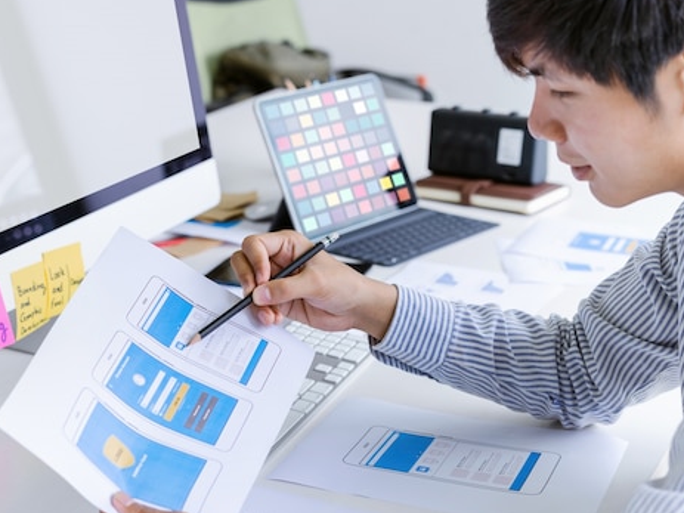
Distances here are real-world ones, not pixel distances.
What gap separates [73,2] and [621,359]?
71cm

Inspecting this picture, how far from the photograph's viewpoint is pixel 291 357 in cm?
99

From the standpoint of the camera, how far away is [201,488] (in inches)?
33.7

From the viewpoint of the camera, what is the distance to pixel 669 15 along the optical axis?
0.79m

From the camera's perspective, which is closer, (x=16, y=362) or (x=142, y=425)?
(x=142, y=425)

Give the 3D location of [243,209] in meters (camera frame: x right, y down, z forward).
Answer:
(-0.15, -0.07, 1.63)

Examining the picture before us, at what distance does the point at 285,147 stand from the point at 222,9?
1.88m

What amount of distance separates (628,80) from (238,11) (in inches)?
102

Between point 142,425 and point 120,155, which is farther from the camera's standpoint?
point 120,155

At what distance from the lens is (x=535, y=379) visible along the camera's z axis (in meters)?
1.07

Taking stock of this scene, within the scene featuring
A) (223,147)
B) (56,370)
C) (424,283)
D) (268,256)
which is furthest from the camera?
(223,147)

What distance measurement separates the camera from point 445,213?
5.32 feet

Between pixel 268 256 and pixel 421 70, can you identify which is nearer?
pixel 268 256

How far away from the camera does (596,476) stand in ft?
3.18

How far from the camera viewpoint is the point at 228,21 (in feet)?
10.7

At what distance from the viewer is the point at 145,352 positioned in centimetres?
91

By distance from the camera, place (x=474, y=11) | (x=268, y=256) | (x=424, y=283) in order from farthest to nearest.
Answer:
(x=474, y=11) > (x=424, y=283) > (x=268, y=256)

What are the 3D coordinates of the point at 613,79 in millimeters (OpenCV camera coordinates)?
(210, -137, 825)

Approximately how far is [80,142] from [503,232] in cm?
65

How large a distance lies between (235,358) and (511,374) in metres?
0.29

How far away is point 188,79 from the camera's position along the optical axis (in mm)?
1357

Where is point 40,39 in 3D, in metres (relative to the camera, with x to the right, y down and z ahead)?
(-0.33, -0.24, 1.16)

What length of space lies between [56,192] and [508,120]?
765 millimetres
